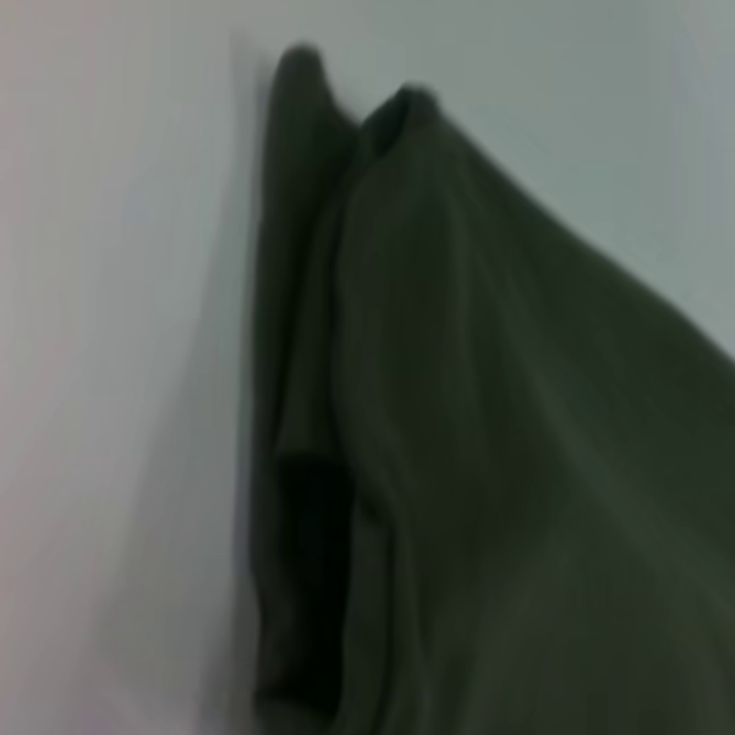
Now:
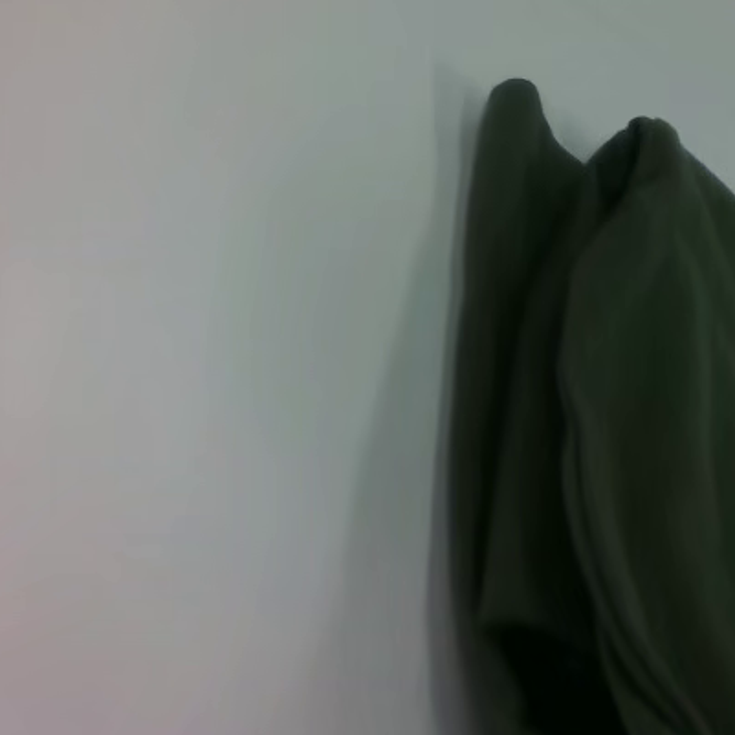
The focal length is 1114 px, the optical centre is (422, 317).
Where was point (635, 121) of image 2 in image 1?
[404, 84]
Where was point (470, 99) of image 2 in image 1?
[264, 61]
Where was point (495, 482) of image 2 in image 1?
[288, 356]
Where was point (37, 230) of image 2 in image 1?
out of view
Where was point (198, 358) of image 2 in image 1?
[31, 240]
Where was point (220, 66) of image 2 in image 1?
[45, 9]
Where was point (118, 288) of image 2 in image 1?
out of view
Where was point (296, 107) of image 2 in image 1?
[112, 51]
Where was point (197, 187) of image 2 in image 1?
[26, 104]
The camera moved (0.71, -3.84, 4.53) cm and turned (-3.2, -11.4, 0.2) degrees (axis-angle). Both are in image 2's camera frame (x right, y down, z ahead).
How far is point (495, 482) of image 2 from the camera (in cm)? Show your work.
In image 1: (288, 356)
Lens distortion: small
With the camera's turn undone = (288, 356) rotated by (3.2, 11.4, -0.2) degrees = (511, 294)
Disparity in y = 294 - 482 = -188 px
Pixels from centre = 294 - 317 = -23 px
Depth = (focal length * move down - pixels from centre * move ahead) / disparity = (1114 * (-3.84) - (-23) * 4.53) / (-188) = (-4277.76 - (-104.19)) / (-188) = -4173.57 / (-188) = 22.2 cm
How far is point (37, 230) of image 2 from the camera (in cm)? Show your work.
In image 1: out of view, so can't triangulate
Depth by eye ~ 20.3 cm
